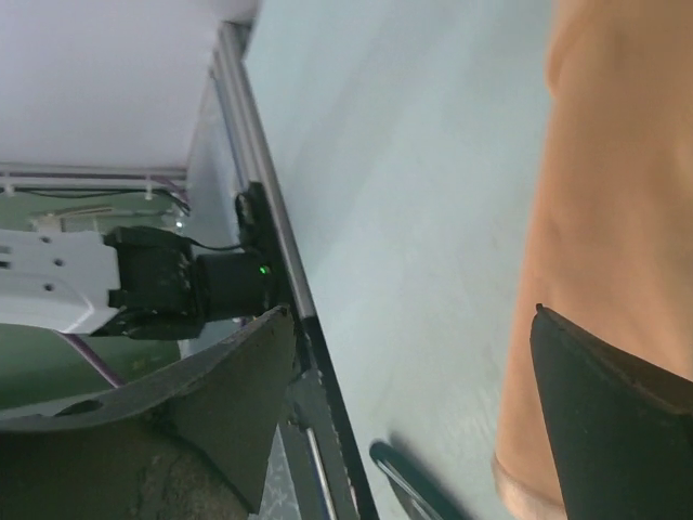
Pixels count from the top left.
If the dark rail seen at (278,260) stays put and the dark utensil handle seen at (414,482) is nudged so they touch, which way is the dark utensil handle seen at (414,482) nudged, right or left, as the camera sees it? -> left
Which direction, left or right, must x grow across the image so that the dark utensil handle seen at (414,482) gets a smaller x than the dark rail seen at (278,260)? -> left
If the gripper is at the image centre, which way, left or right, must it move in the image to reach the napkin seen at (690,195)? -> right
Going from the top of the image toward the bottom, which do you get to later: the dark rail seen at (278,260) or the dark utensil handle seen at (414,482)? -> the dark utensil handle
